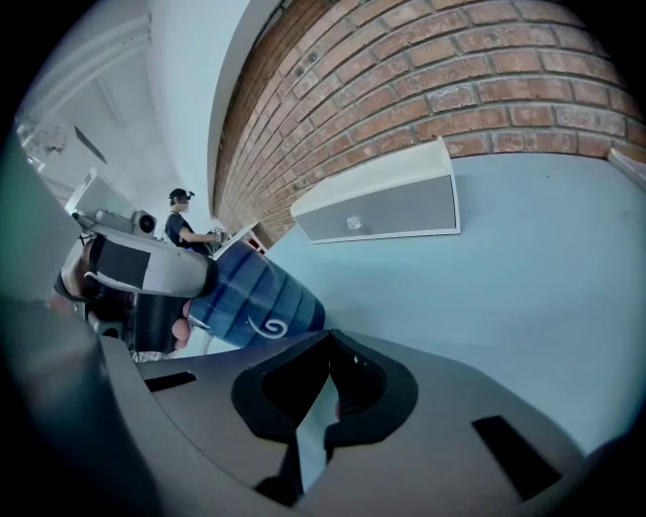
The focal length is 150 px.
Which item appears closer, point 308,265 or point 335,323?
point 335,323

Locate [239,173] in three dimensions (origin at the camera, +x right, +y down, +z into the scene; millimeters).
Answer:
(-684, -634, 995)

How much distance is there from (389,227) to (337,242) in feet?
0.311

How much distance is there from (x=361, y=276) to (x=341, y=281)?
0.026 m

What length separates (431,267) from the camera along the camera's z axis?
0.126 m

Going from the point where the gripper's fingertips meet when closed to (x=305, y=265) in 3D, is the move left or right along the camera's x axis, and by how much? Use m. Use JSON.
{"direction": "left", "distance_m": 0.032}

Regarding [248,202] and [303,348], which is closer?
[303,348]

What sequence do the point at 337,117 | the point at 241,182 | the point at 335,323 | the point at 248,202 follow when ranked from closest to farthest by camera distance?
the point at 335,323, the point at 337,117, the point at 241,182, the point at 248,202

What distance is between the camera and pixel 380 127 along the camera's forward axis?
1.108 feet

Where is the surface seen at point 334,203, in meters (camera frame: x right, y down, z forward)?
(0.008, -0.069, 0.195)

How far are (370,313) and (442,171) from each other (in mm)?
138

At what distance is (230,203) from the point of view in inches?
65.77

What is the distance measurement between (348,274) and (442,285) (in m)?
0.101

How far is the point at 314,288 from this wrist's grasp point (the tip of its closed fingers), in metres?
0.090

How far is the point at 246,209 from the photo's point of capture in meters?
1.444

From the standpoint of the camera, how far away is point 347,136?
1.348ft

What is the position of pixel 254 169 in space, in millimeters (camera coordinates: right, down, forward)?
(-471, -552, 843)

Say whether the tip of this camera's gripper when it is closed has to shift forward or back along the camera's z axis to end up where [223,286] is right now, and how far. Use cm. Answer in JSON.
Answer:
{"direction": "back", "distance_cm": 3.2}

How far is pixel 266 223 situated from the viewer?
1380mm

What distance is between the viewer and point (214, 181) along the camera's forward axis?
4.624 feet

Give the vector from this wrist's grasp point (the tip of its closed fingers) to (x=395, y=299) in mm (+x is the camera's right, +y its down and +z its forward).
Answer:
(65, -15, 17)

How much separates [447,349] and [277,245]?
1.395 ft

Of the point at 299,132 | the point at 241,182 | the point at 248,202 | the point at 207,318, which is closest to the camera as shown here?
the point at 207,318

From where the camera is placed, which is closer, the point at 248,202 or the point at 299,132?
the point at 299,132

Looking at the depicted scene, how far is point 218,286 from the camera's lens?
7.3 centimetres

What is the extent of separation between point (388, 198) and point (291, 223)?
99.6cm

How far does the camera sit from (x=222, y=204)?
1.973 meters
